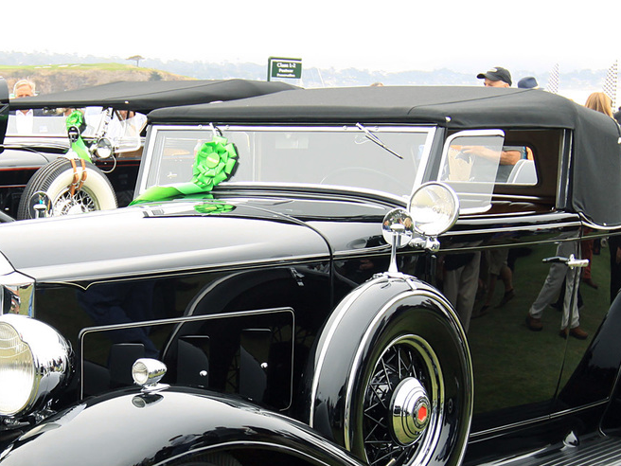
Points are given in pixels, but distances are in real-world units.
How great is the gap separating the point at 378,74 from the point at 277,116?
6.73 m

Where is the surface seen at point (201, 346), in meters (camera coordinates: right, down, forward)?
(-0.34, 0.36, 3.51)

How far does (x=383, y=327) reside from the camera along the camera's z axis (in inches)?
144

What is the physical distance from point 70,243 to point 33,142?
808 cm

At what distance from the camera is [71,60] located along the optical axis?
45477 millimetres

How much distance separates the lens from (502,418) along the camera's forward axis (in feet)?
15.3

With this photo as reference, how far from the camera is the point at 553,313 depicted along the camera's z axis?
16.0 ft

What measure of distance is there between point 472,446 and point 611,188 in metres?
1.40

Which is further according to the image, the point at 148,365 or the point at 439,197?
the point at 439,197

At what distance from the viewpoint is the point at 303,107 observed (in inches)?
180

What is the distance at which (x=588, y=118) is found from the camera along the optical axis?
5072mm

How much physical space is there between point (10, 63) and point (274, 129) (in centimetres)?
4248

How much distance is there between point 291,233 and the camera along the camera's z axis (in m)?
3.83

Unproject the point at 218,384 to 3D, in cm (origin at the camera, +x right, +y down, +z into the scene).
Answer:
(-30, 49, 358)

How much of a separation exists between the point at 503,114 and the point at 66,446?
2502 mm

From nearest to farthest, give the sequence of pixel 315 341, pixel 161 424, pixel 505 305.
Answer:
pixel 161 424 < pixel 315 341 < pixel 505 305

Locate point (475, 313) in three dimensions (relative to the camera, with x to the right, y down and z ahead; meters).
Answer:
(0.64, 0.32, 4.44)

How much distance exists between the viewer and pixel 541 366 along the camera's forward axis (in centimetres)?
485

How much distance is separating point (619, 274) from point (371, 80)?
5.35 metres

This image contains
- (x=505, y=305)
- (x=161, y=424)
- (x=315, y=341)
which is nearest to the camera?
(x=161, y=424)

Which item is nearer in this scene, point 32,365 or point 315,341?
point 32,365

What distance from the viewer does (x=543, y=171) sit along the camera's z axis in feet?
16.7
